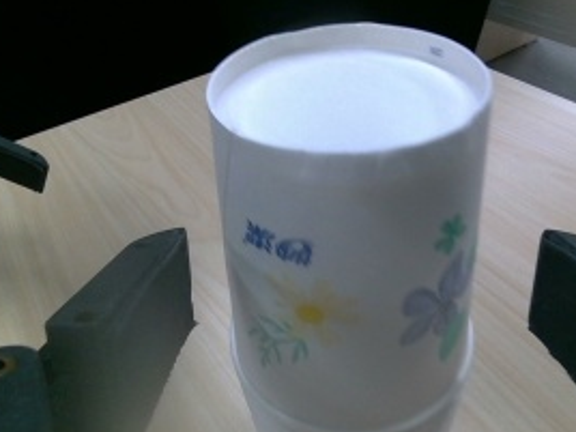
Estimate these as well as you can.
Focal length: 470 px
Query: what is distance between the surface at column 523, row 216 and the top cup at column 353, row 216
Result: Close to 27.7 cm.
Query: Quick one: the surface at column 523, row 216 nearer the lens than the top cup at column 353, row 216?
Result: No.
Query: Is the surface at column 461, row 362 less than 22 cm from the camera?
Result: Yes.
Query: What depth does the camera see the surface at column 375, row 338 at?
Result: It's about 9.9 cm away.
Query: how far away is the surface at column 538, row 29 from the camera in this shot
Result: Close to 152.5 cm.
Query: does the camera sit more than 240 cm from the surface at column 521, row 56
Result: No.
